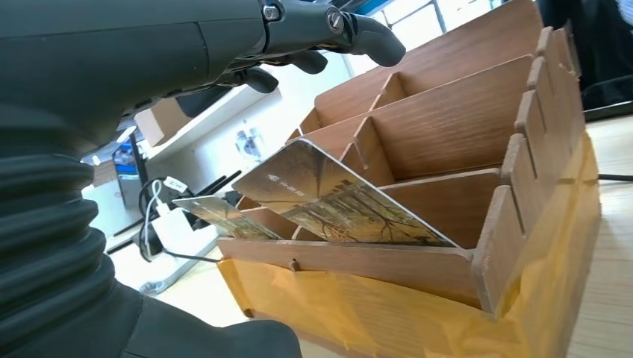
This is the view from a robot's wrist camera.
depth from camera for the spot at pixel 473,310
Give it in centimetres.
9.5 centimetres.
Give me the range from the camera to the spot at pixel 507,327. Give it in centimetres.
9.1 centimetres.
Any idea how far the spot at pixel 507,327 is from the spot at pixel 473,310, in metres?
0.009 metres.
